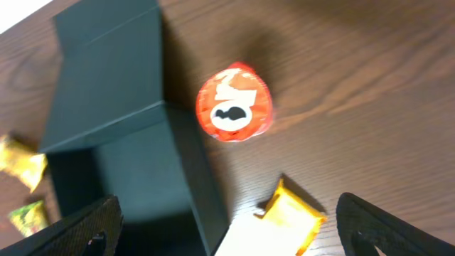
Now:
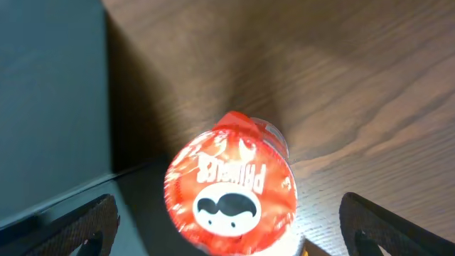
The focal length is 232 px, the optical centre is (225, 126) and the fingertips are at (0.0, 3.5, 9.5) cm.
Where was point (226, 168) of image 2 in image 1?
[232, 92]
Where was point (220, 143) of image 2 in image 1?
[230, 77]
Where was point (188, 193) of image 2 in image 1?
[209, 106]
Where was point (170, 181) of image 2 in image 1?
[201, 98]
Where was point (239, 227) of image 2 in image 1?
[237, 126]
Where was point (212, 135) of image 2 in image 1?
[226, 72]
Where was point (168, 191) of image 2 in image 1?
[199, 103]
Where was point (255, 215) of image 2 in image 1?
[246, 119]
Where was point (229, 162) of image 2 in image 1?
[234, 88]
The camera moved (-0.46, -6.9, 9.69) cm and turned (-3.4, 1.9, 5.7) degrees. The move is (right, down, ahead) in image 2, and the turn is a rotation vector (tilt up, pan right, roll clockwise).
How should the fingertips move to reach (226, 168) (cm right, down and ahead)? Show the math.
Same point in image 1: (232, 92)
Lens distortion: small
With the camera's turn undone = (232, 92) rotated by (3.4, -1.9, -5.7) degrees = (220, 78)
Disparity in y = 78 - 168 = -90 px
Pixels from centre = 78 - 126 = -48 px
Depth = (focal length · move down - pixels from centre · move ahead) / disparity = (232 · (-6.9) - (-48) · 9.69) / (-90) = (-1600.8 - (-465.12)) / (-90) = -1135.68 / (-90) = 12.6 cm
Right of the camera = (x - centre x) · depth / focal length = (226 - 225) · 12.6 / 232 = 0.1 cm
Down from the camera = (y - centre y) · depth / focal length = (168 - 126) · 12.6 / 232 = 2.3 cm
Offset = (right, down, depth) - fingertips = (0.1, 2.3, 12.6) - (0.0, 3.5, 9.5) = (0.1, -1.2, 3.1) cm
Would the fingertips close on that exact spot? no
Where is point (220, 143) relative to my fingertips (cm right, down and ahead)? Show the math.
Same point in image 1: (230, 77)
Lens distortion: small
With the camera's turn undone = (230, 77) rotated by (3.4, -1.9, -5.7) degrees = (217, 63)
Disparity in y = 63 - 143 = -80 px
Pixels from centre = 63 - 126 = -63 px
Depth = (focal length · move down - pixels from centre · move ahead) / disparity = (232 · (-6.9) - (-63) · 9.69) / (-80) = (-1600.8 - (-610.47)) / (-80) = -990.33 / (-80) = 12.4 cm
Right of the camera = (x - centre x) · depth / focal length = (220 - 225) · 12.4 / 232 = -0.3 cm
Down from the camera = (y - centre y) · depth / focal length = (143 - 126) · 12.4 / 232 = 0.9 cm
Offset = (right, down, depth) - fingertips = (-0.3, 0.9, 12.4) - (0.0, 3.5, 9.5) = (-0.3, -2.6, 2.9) cm
Would the fingertips close on that exact spot? no
